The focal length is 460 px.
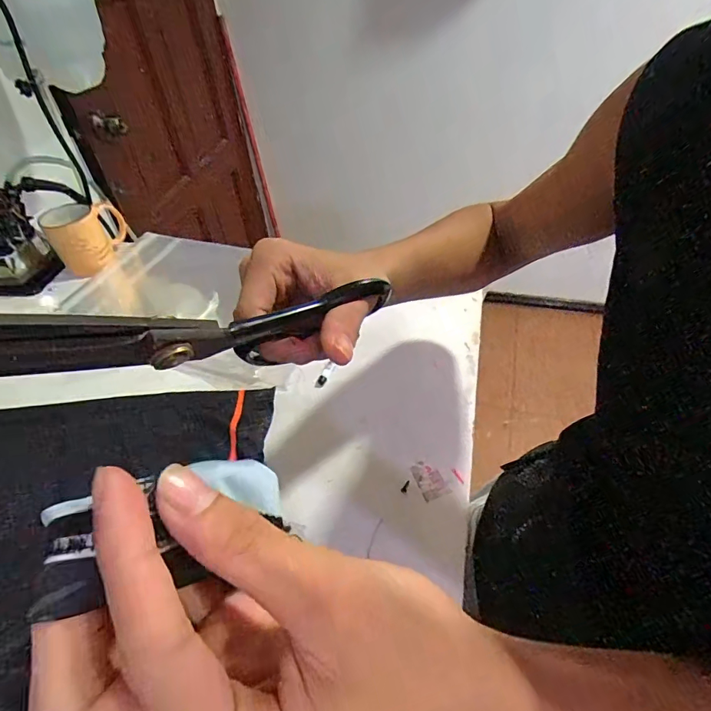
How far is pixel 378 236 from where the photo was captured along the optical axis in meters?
1.30

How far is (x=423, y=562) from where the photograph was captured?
1.299ft

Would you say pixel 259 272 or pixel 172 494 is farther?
pixel 259 272

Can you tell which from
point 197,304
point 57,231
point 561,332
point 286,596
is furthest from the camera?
point 561,332

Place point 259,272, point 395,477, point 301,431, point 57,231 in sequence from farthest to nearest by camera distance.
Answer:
point 57,231 → point 301,431 → point 395,477 → point 259,272

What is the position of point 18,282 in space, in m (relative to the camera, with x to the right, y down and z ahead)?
(-0.557, -0.120, 0.753)

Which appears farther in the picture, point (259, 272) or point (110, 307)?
point (110, 307)

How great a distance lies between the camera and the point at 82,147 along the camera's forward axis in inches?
43.57

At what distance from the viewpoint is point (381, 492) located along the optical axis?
0.45 metres

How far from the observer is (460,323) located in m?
0.60

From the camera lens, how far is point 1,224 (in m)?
0.71

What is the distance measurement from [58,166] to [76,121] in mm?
336

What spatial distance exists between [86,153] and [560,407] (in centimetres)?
163.8

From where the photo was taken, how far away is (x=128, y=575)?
10.5 cm

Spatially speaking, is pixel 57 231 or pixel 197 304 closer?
pixel 57 231

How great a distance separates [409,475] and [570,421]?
1336 mm

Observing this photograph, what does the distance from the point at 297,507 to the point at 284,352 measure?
0.798ft

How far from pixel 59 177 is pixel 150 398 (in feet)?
1.66

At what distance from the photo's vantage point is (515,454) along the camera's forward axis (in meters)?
1.56

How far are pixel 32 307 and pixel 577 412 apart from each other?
5.252ft

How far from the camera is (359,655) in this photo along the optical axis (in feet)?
0.38

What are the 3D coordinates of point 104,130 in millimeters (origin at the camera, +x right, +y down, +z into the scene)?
(-594, -533, 1077)

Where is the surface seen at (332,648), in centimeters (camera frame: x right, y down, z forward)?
(-0.6, 7.4, 11.6)
